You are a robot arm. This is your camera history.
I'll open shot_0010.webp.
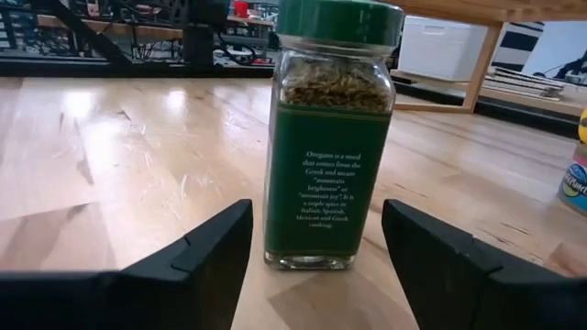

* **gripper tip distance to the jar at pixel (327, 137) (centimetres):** 3
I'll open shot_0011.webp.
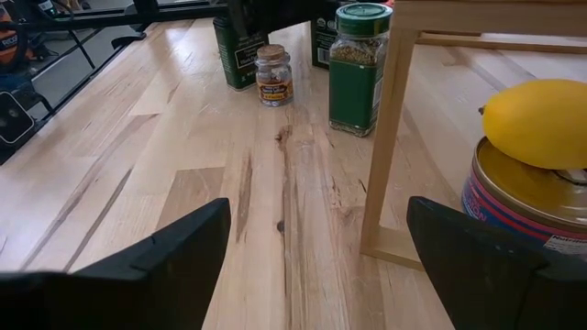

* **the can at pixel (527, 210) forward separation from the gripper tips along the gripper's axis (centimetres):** 5
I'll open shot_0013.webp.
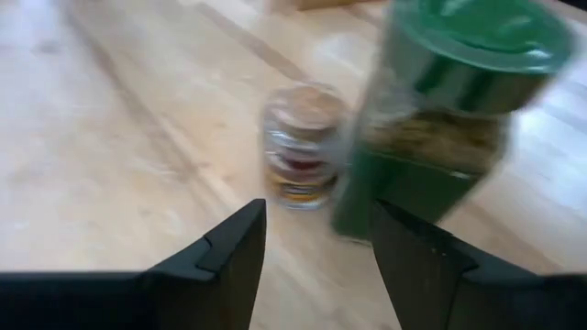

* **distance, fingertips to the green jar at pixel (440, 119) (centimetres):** 5
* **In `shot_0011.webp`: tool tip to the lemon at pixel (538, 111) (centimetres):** 15
